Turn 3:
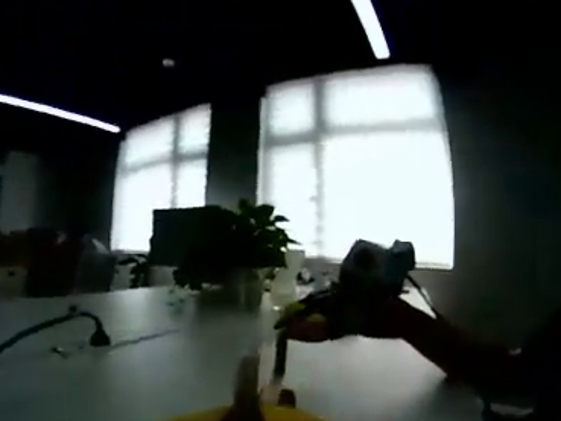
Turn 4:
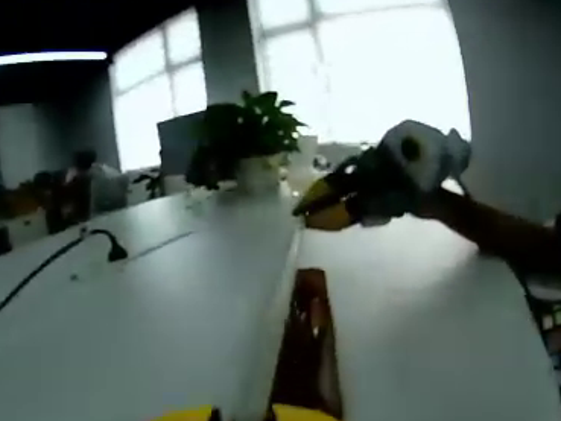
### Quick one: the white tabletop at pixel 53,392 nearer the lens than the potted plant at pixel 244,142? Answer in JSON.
{"value": true}

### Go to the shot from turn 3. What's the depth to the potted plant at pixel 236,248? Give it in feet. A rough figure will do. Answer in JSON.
{"value_ft": 4}

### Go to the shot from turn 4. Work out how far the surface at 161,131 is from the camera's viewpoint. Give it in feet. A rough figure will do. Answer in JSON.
{"value_ft": 10}

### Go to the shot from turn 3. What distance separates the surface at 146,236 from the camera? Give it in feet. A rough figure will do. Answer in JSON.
{"value_ft": 12}

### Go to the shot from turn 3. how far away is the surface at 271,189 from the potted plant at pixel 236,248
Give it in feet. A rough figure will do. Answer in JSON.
{"value_ft": 7}

